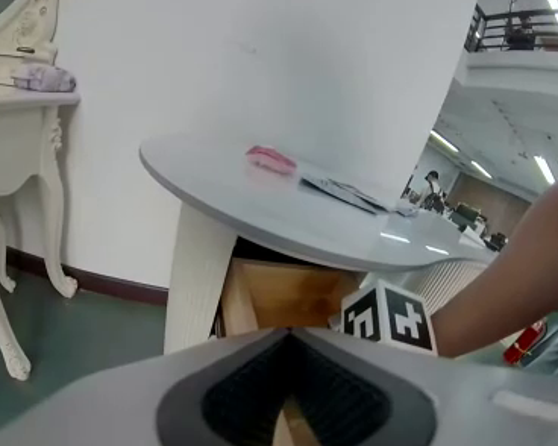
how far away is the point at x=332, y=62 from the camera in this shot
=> 632 mm.
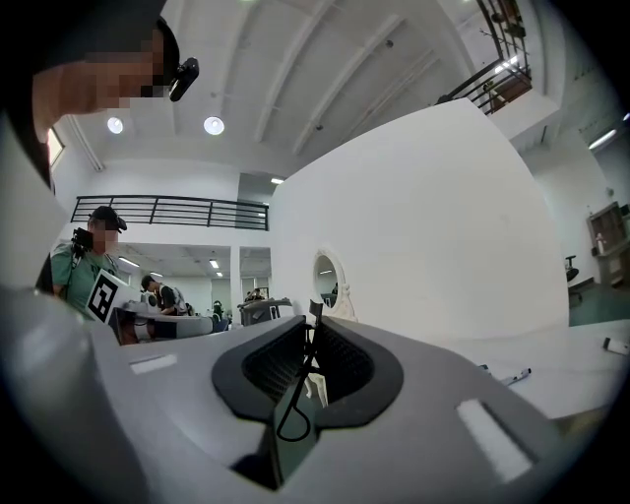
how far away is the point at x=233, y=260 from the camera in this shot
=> 3182 mm.
